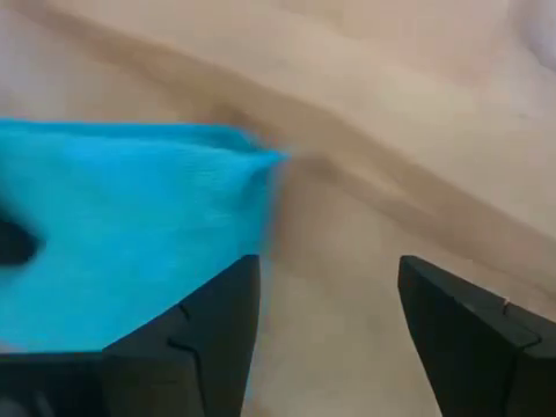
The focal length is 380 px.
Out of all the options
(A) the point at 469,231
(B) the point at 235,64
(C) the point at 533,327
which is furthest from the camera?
(B) the point at 235,64

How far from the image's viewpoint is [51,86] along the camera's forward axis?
0.200 metres

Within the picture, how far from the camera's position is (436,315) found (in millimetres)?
81

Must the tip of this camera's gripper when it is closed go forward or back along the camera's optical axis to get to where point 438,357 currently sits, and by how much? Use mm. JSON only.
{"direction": "back", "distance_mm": 27}

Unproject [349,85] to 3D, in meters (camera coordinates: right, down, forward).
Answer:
(0.027, -0.047, 0.141)

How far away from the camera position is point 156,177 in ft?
0.524

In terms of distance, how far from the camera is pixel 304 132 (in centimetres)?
14.5

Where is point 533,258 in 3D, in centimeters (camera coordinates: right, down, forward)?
(7.9, 1.6, 11.1)

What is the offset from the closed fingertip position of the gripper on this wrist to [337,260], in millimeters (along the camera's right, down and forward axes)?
(3, 0, 26)

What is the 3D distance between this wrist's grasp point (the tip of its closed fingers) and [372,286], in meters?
0.026

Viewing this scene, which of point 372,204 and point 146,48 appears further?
point 146,48

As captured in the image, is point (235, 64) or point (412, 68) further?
point (235, 64)

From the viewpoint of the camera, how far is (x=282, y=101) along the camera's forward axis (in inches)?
5.94

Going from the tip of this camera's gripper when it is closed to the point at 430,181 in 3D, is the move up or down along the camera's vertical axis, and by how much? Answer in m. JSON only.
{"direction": "up", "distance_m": 0.027}

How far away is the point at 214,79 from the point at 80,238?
0.092 m

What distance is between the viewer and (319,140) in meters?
0.143

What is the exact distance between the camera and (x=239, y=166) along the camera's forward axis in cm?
14.6

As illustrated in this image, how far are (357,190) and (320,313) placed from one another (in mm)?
46

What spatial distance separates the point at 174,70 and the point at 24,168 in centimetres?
8.3

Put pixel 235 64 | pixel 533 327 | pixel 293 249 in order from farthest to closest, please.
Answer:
pixel 235 64
pixel 293 249
pixel 533 327

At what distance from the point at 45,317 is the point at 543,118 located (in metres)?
0.213

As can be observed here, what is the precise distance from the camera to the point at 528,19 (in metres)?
0.120

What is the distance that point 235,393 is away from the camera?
0.081 metres

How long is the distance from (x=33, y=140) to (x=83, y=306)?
0.260 ft

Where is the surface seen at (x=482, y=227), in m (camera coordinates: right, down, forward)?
(0.067, 0.006, 0.118)
